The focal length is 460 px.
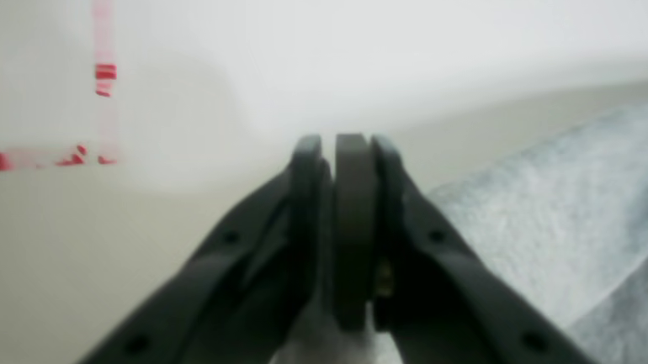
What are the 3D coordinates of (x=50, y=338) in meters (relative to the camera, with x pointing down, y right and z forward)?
(0.068, -0.118, 0.200)

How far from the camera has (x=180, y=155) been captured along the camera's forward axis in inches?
8.37

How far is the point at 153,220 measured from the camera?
0.21 metres

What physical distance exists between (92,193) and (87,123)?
0.03 metres

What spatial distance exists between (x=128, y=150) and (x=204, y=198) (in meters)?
0.04

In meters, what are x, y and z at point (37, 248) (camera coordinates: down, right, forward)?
(0.030, -0.127, 0.207)

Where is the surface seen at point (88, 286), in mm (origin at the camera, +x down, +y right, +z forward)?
(46, -103, 204)

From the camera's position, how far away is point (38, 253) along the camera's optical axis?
20.6cm

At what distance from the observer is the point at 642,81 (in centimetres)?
21.0

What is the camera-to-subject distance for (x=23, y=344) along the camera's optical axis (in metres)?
0.20

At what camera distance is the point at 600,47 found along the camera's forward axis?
21.3 centimetres

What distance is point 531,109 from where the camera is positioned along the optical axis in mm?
212

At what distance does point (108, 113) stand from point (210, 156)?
0.05m

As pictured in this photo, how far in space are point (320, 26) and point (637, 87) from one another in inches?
6.02

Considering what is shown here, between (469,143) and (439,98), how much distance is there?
0.03 m

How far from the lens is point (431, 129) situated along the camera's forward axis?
0.21 meters

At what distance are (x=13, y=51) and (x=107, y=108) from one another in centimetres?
5.4

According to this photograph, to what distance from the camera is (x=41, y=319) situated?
20.1 centimetres
